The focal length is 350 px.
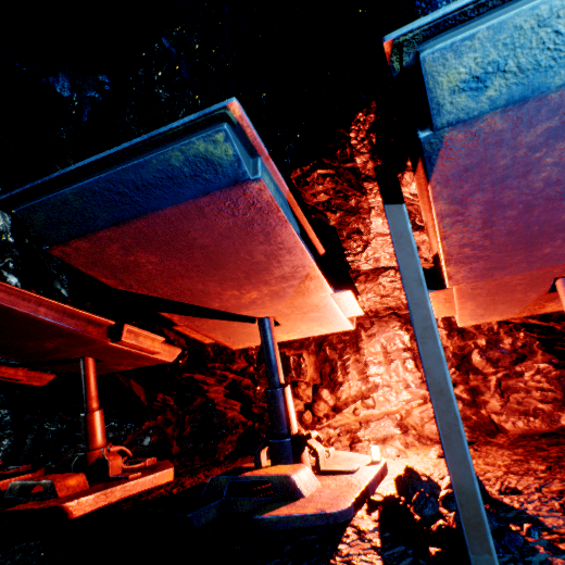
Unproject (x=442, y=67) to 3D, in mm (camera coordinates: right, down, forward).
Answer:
(597, -800, 1265)

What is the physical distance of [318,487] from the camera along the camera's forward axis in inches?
110

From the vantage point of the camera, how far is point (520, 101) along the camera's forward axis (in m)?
1.31

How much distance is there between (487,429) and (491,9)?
4.75 meters

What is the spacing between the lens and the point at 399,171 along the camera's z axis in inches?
77.8

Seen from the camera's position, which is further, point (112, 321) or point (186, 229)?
point (112, 321)

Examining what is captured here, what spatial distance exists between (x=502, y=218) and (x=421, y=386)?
3579 millimetres

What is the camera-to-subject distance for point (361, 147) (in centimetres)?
184

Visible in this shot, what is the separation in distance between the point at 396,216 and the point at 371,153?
0.37 meters

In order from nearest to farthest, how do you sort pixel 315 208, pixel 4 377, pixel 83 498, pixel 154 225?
1. pixel 154 225
2. pixel 315 208
3. pixel 83 498
4. pixel 4 377

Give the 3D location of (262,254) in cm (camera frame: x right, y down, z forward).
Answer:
(-15, -21, 257)

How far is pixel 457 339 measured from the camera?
483 cm

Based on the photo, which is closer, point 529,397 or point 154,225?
point 154,225

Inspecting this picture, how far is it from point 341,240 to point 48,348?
12.4 ft

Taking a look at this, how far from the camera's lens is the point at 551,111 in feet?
4.41

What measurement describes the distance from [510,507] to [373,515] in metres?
0.84

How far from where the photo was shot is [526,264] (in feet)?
7.72

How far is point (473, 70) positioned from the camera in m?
1.26

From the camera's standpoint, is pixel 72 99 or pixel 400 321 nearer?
pixel 72 99

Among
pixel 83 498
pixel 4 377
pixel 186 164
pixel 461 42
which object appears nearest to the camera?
pixel 461 42

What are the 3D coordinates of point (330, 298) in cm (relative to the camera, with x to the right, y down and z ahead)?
(45, 14, 323)

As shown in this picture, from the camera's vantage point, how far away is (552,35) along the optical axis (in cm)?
116

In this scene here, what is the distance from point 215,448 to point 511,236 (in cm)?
570
